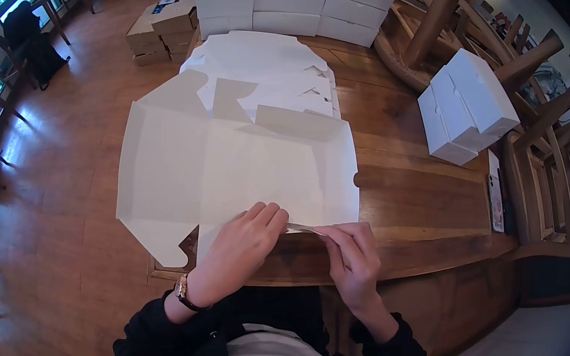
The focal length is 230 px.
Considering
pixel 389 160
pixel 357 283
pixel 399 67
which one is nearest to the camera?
pixel 357 283

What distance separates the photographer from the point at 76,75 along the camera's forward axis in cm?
129.1

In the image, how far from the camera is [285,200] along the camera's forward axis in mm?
351

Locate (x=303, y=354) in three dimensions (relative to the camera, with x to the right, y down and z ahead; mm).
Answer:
(39, 276, 288)

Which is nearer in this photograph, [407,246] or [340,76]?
[407,246]

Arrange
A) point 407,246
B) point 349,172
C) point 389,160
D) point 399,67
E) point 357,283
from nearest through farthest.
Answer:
point 357,283
point 349,172
point 407,246
point 389,160
point 399,67

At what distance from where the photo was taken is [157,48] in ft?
4.045

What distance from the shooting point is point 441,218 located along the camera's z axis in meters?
0.408

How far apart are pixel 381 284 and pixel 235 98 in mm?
620

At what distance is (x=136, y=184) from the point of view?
0.259 metres

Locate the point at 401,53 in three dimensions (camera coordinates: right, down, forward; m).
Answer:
(0.315, -0.328, 0.489)

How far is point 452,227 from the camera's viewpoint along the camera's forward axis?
40.5 cm

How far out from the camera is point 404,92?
511mm

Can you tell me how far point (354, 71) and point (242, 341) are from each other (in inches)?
23.90

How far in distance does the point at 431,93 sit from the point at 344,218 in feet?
1.302

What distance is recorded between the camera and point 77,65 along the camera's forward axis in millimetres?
1348

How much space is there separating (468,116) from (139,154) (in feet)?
1.872

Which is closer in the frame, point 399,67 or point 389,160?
point 389,160

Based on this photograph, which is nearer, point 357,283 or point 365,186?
point 357,283

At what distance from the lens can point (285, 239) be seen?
341mm

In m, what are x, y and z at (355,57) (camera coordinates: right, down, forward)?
(0.191, -0.315, 0.528)

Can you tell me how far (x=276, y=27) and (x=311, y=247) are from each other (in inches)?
19.67

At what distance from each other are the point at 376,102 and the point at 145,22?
5.099 feet
